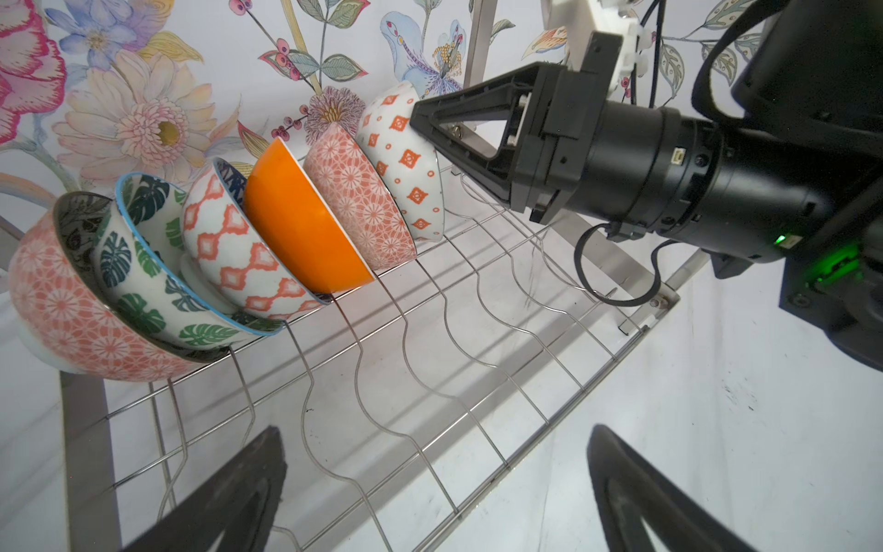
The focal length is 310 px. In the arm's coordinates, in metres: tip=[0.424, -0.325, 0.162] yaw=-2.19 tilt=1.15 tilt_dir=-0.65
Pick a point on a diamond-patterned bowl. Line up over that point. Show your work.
Diamond-patterned bowl: at (410, 192)
Where the gripper would land: (418, 497)
Offset right in the image ≈ -0.014 m
Offset up in the image ≈ 0.154 m
Image right, in the arm's axes = (cos(yaw), sin(yaw)) = (cos(-2.19), sin(-2.19)) = (-0.580, -0.814)
Image up, in the arm's axes = (-sin(yaw), cos(yaw)) = (0.814, -0.580)
Move = offset right × image right + offset up × image up = -0.014 × (-0.580, -0.814) + 0.154 × (0.814, -0.580) = (0.133, -0.078) m
Target = tip + move = (0.424, -0.325) + (0.133, -0.078) = (0.557, -0.403) m
Distance to move = √(0.133² + (-0.078)²) = 0.154 m
Lined up before moving (within 0.02 m)? 0.154 ≥ 0.02, so no
